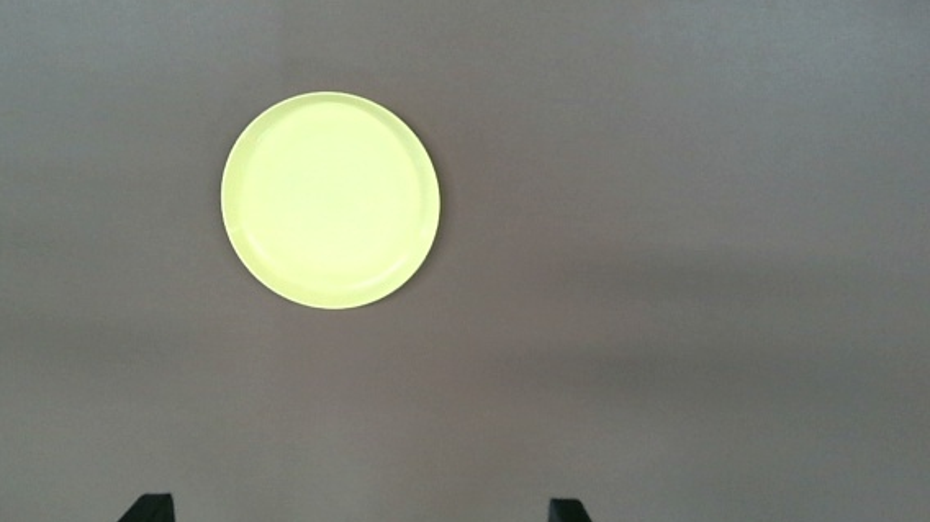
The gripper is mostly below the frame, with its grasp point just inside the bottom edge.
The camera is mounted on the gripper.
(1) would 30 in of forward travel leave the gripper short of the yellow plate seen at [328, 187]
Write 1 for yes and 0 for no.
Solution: 0
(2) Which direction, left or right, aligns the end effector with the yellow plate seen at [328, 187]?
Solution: left
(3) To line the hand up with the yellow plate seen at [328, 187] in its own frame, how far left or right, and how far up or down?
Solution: 2.2 in to the left; 3.9 in up
